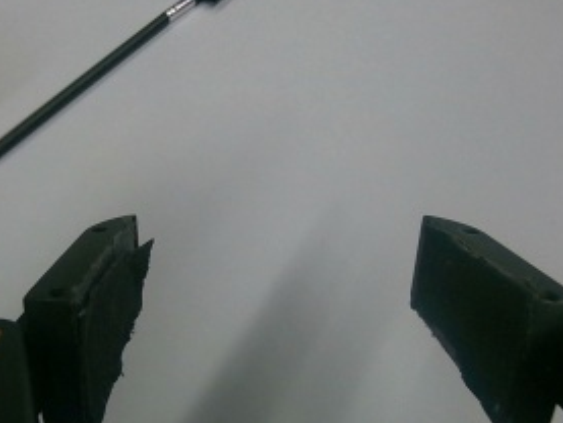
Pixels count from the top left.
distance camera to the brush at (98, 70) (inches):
8.2
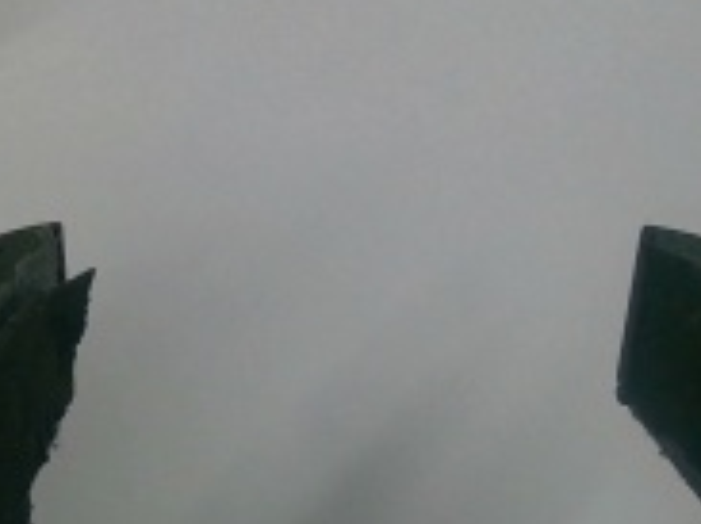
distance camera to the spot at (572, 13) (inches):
10.8
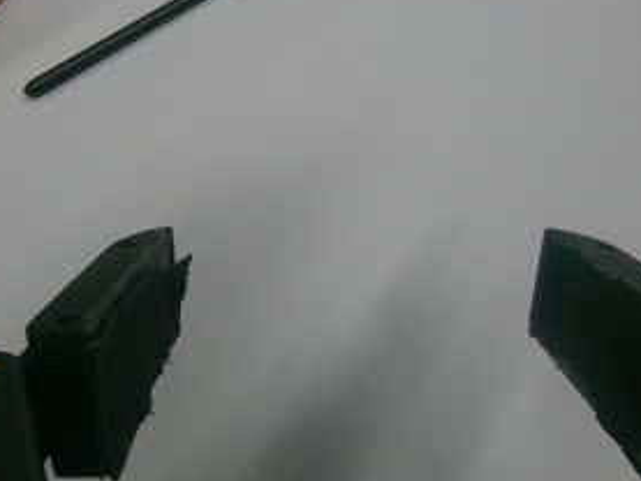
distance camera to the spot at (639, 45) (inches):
9.1
